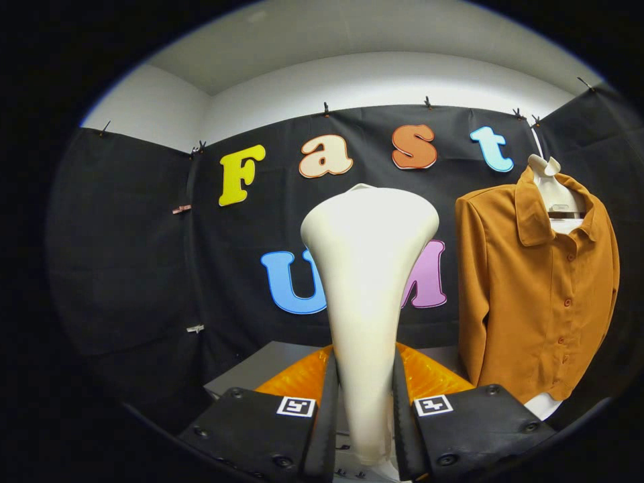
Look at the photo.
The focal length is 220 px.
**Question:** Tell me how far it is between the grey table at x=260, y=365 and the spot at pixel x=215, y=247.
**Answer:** About 30.9 inches

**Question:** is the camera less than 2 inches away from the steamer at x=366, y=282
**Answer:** No

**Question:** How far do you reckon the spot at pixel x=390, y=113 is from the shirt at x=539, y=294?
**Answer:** About 39.8 inches

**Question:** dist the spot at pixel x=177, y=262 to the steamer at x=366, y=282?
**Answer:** About 49.3 inches

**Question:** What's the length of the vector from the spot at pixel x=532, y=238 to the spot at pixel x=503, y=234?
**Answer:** About 2.2 inches

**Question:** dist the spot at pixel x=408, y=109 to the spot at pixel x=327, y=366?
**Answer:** About 44.9 inches

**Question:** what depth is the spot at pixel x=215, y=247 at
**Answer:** About 41.8 inches

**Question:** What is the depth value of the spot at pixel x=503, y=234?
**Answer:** About 10.3 inches

